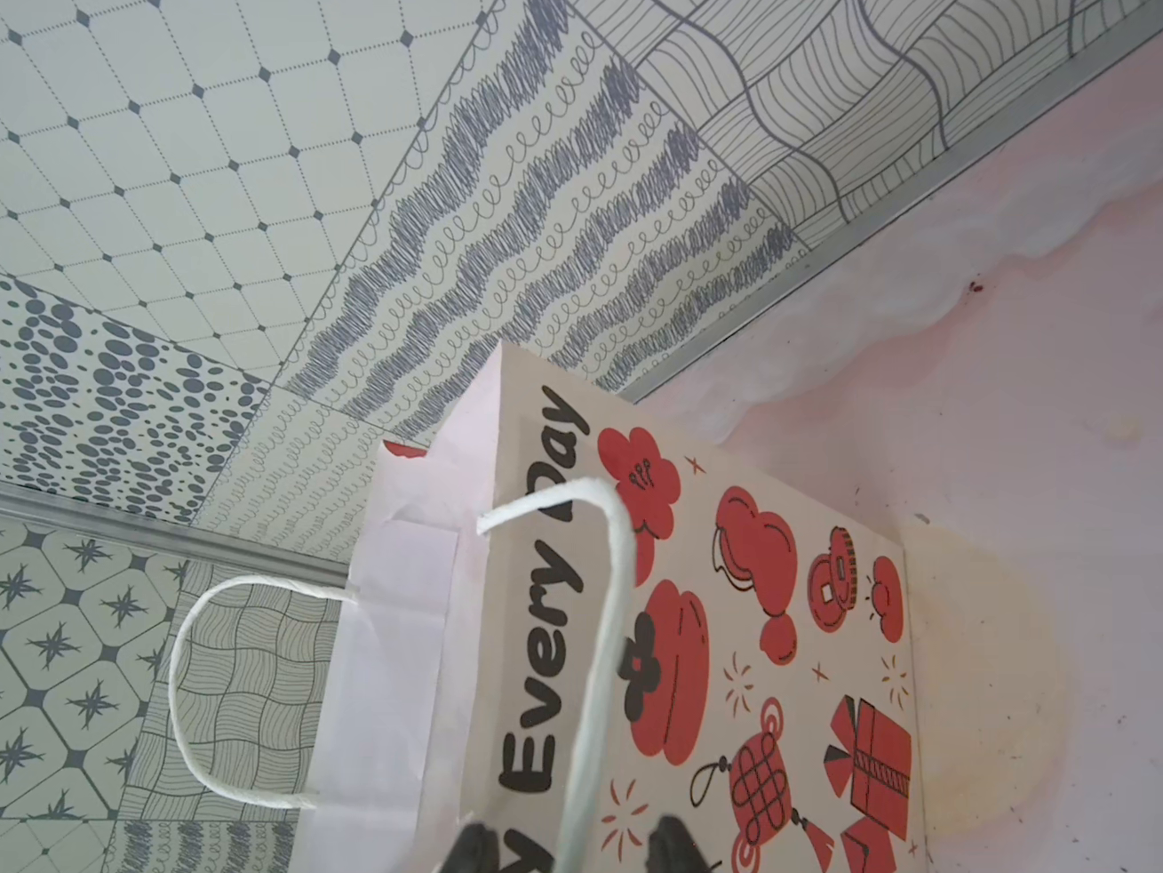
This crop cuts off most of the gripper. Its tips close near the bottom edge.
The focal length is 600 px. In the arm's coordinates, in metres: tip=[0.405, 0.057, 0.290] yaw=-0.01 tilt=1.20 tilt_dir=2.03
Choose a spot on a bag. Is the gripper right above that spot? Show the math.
Bag: pixel (759, 679)
Going straight down, the gripper lands at: (1065, 871)
Offset right in the picture ≈ -0.044 m
Offset up in the picture ≈ 0.059 m
Picture right, in the arm's axes = (cos(yaw), sin(yaw)) = (cos(-0.01), sin(-0.01)) = (1.000, -0.010)
Picture up, in the arm's axes = (-sin(yaw), cos(yaw)) = (0.010, 1.000)
Move = offset right × picture right + offset up × picture up = -0.044 × (1.000, -0.010) + 0.059 × (0.010, 1.000) = (-0.043, 0.059) m
Goal = tip + move = (0.405, 0.057) + (-0.043, 0.059) = (0.362, 0.116) m
Distance to move = √((-0.043)² + 0.059²) = 0.073 m
Lined up (within 0.02 m)? 0.073 ≥ 0.02, so no
